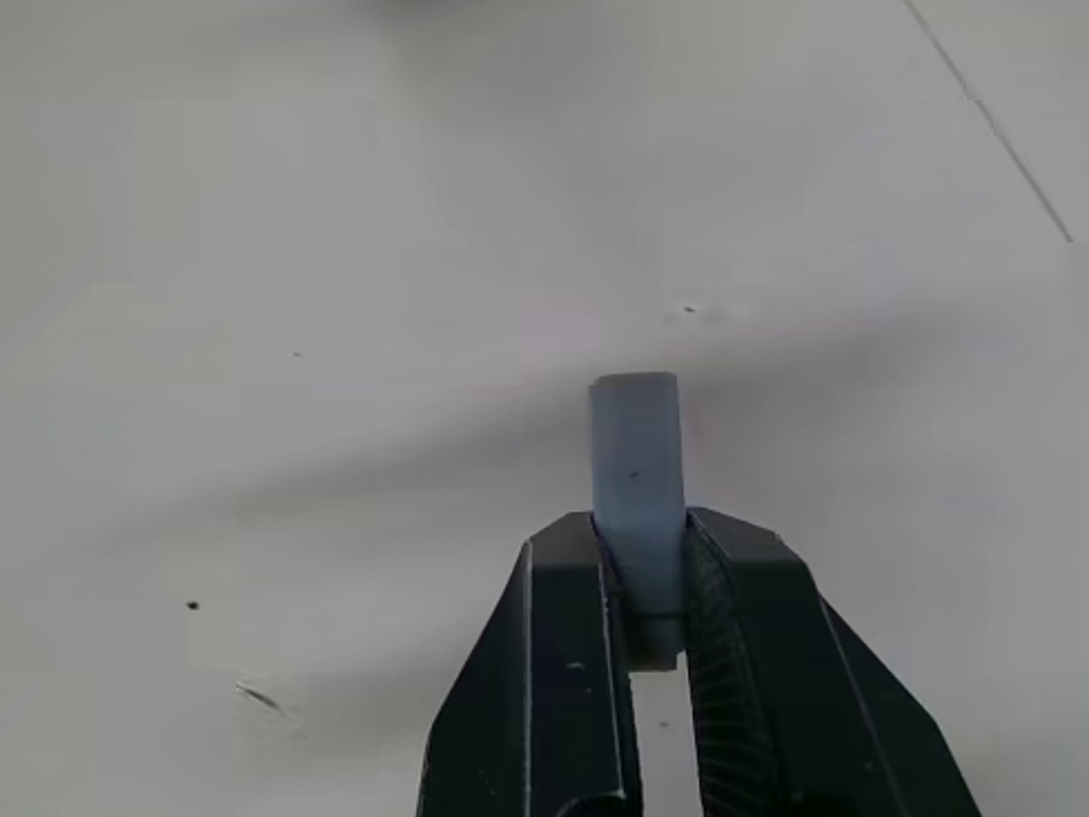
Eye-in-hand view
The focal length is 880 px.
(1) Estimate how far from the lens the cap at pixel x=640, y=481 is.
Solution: Depth: 93 millimetres.
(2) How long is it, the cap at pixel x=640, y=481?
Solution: Looks like 32 millimetres.
